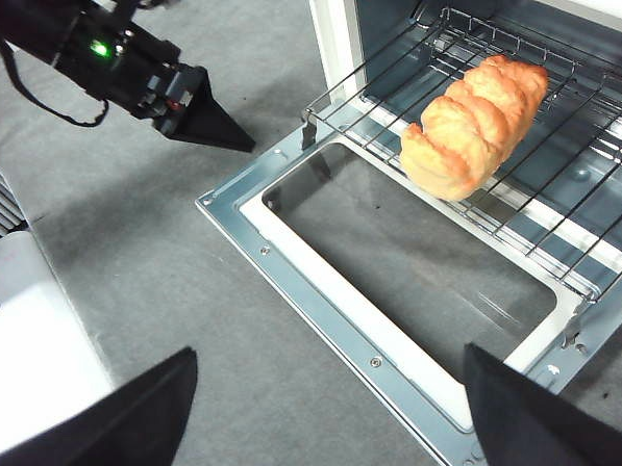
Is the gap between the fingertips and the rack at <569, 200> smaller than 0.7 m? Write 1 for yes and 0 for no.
1
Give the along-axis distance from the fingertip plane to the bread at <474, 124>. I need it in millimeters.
approx. 184 mm
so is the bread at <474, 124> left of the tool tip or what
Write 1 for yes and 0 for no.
0
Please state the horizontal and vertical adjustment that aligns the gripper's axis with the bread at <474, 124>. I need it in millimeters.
right by 86 mm, up by 40 mm
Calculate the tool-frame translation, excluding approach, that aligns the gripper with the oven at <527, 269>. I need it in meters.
right by 0.135 m, down by 0.058 m
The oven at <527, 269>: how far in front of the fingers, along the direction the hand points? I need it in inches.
approx. 7.5 in
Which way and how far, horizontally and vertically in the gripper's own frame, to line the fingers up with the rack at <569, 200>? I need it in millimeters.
right by 180 mm, down by 22 mm
